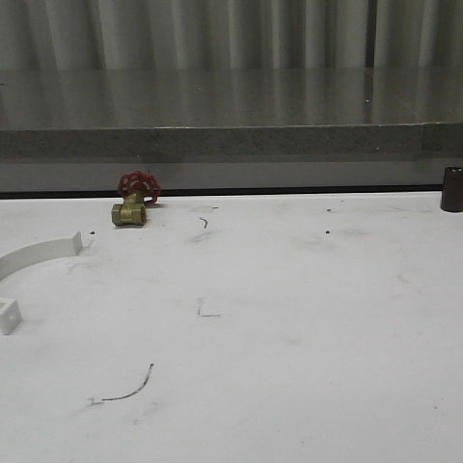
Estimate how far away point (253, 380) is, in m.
0.33
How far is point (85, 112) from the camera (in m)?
1.26
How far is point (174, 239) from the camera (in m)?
0.54
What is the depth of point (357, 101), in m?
1.25
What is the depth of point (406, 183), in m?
0.66
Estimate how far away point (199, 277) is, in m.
0.46
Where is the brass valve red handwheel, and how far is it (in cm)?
(140, 189), 60.0 cm
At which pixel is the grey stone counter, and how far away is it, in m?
(55, 112), 1.326 m
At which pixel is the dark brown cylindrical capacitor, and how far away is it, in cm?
(455, 180), 57.5 cm
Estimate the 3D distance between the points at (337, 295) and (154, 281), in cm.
17.5
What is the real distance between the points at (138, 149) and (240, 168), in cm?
13.6
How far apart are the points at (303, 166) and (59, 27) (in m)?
0.90
